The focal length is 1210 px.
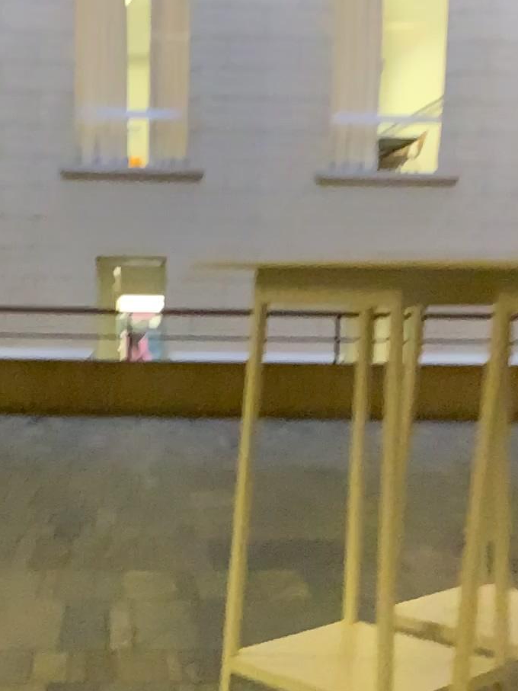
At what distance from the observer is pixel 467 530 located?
2.34 metres

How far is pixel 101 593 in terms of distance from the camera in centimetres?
430

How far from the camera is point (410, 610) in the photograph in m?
2.96

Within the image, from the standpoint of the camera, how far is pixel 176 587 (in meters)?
4.41
